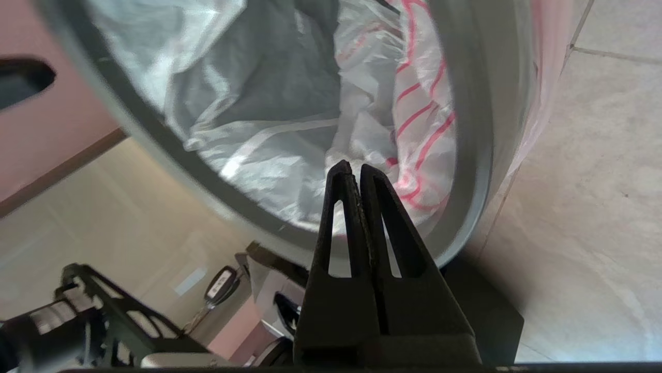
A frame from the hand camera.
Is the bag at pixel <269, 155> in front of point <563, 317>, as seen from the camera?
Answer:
Yes
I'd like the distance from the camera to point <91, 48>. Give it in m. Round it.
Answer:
0.19 m
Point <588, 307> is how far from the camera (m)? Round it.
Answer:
0.50 m
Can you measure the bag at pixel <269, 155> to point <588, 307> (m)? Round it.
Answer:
0.55 m
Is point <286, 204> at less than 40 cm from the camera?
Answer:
Yes
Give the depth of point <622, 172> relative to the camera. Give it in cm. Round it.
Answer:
35 cm
